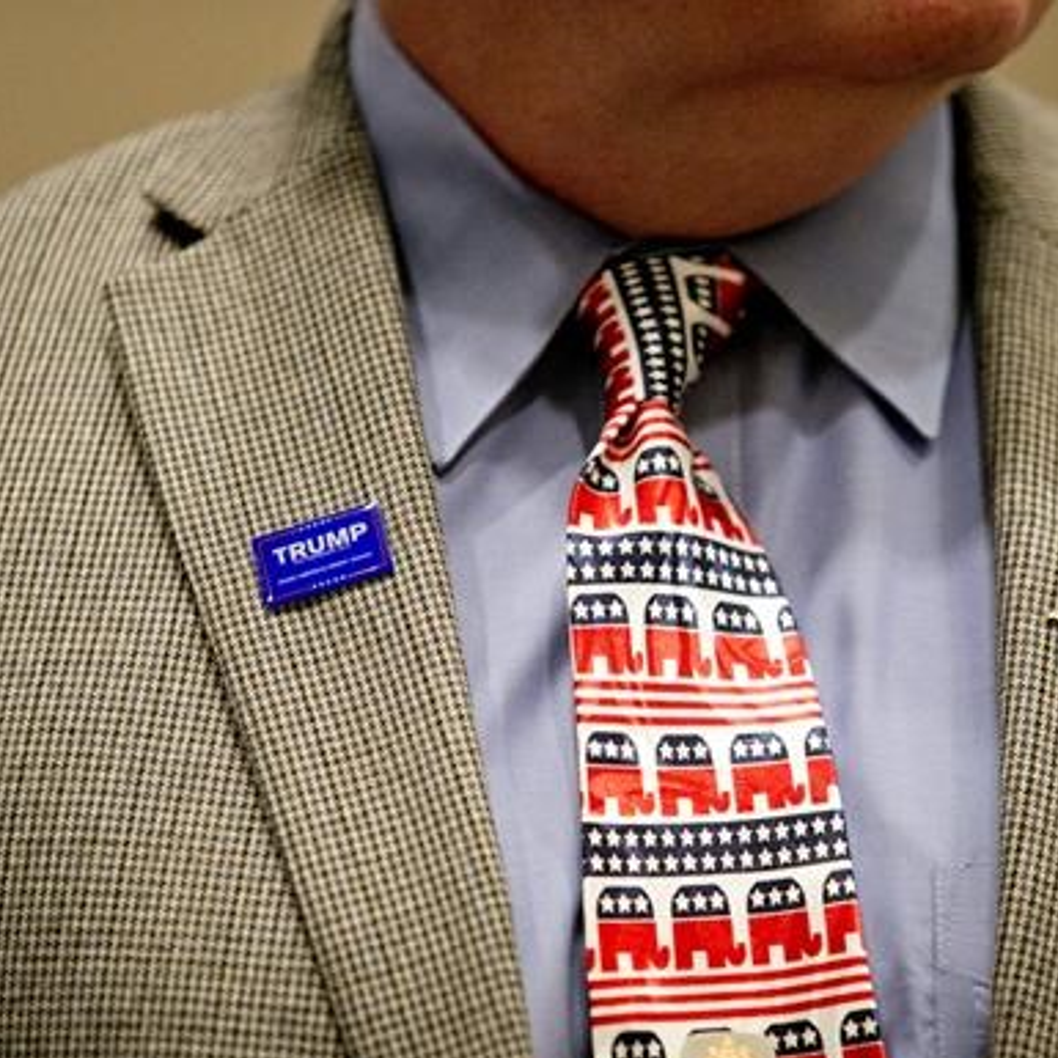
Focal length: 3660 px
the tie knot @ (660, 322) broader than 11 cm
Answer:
No.
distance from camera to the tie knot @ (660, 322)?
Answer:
About 99.9 cm.
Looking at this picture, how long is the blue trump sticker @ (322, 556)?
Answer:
About 3.4 cm.
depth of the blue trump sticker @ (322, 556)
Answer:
About 94.5 cm.
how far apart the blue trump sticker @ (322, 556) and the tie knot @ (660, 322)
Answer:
About 12.1 cm.
